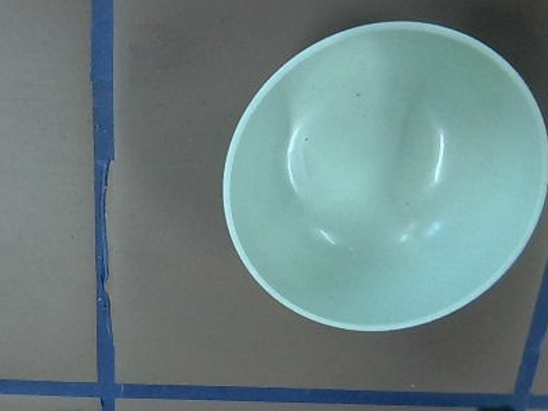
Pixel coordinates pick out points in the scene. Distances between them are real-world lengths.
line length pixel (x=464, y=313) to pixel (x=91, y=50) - 0.24 m
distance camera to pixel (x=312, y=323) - 0.36 m
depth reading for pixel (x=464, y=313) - 0.36 m
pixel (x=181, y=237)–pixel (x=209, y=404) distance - 0.11 m
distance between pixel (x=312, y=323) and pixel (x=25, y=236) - 0.16 m
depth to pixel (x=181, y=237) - 0.33 m
